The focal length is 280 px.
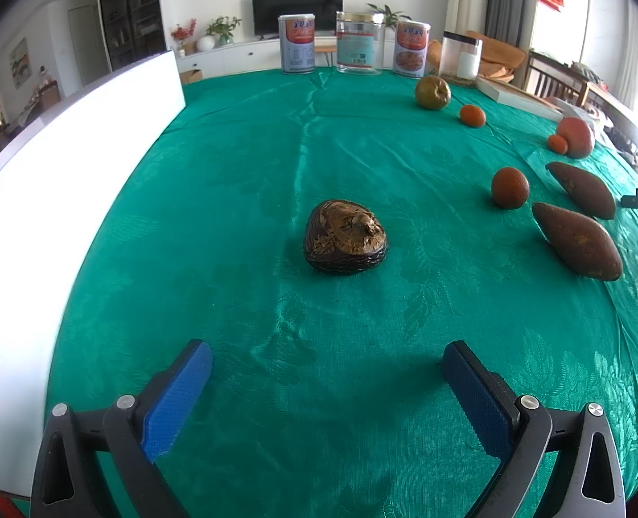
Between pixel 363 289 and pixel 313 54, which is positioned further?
pixel 313 54

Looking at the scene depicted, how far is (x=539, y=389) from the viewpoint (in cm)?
9.0

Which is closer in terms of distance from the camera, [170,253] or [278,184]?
[170,253]

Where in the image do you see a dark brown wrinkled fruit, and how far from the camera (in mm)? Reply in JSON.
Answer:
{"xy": [346, 237], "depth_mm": 125}

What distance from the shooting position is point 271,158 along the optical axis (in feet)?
0.699

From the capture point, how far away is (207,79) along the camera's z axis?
18.05 inches

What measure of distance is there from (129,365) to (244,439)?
6.9 centimetres

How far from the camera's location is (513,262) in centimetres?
14.0

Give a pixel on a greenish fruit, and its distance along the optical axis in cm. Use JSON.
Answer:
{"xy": [433, 93], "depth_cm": 27.7}

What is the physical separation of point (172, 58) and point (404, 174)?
352 mm

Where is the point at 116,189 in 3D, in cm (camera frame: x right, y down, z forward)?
(-18.3, -6.3, 19.4)

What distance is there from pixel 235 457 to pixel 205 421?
20mm

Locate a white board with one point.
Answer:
(63, 157)

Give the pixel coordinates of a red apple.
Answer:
(576, 137)

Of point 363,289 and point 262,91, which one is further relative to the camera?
point 262,91

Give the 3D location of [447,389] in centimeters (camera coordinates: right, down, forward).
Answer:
(5.4, 5.5, 9.8)

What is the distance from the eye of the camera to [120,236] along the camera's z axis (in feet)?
0.536

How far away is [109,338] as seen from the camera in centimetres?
11.4

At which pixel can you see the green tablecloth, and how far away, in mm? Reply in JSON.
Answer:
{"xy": [286, 157], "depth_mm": 213}

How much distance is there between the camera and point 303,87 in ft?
1.163

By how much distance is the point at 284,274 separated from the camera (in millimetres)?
139

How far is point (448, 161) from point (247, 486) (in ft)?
0.859
